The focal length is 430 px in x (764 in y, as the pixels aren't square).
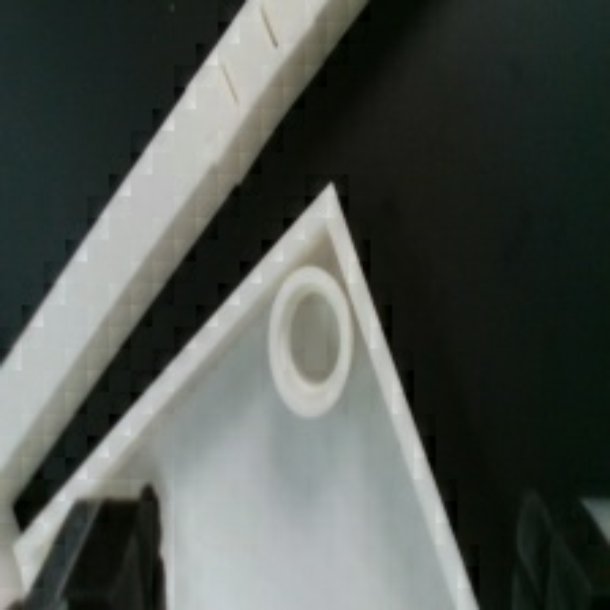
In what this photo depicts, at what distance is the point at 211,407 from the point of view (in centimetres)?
20.1

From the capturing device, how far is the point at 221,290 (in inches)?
8.10

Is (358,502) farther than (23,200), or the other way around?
(23,200)

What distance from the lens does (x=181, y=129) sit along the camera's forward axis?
0.178m

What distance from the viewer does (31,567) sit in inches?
7.40

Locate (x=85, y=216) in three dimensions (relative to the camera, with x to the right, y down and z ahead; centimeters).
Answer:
(-11.2, -2.4, 21.7)

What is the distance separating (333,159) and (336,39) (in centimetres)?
3.0

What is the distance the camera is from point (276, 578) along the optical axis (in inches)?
7.69

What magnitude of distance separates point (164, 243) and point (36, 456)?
9.6cm

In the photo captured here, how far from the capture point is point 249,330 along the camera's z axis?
198mm

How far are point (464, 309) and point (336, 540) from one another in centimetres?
8.0

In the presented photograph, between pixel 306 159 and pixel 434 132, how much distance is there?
0.189 feet

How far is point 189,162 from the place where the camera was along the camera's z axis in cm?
17.7

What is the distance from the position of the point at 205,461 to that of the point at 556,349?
0.157 metres

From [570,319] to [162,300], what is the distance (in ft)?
0.604

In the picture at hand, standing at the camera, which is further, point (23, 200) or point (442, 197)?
point (23, 200)

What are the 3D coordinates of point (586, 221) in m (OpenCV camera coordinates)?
(0.116, -0.018, 0.181)

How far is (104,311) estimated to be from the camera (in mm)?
184

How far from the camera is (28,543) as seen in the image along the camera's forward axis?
18.6cm

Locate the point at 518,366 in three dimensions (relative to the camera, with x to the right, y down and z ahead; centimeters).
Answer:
(8.9, 1.6, 18.4)

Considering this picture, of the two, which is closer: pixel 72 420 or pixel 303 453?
pixel 303 453
